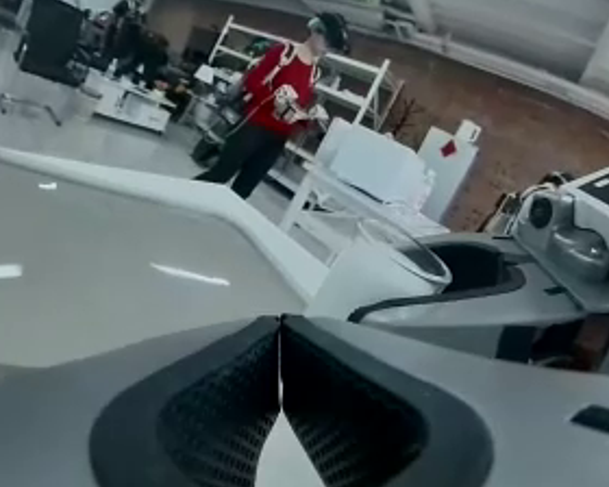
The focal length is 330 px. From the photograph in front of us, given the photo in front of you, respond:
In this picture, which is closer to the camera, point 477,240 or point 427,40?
point 477,240

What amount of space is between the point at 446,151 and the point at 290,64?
2.154 metres

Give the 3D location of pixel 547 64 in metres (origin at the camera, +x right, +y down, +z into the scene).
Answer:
(2.955, -1.931, 3.042)

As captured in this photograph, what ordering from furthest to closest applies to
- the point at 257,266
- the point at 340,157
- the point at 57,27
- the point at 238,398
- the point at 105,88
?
the point at 105,88
the point at 57,27
the point at 340,157
the point at 257,266
the point at 238,398

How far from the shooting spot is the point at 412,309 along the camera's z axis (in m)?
0.149

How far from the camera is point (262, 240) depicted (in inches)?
19.33

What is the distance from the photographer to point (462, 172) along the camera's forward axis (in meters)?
3.077

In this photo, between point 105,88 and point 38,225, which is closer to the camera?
point 38,225

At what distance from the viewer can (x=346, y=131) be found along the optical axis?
5.098 ft

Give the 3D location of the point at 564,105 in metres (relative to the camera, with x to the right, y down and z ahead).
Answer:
(2.934, -1.342, 2.931)

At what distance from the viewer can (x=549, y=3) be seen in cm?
204.7

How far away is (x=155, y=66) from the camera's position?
3.794 meters

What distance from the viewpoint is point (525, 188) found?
10.727 ft

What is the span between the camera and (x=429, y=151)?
321.0cm

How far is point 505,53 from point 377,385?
4.738m

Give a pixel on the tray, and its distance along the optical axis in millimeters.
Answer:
(68, 268), 227 millimeters

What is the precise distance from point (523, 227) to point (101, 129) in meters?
3.445

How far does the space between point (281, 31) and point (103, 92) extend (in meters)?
2.533
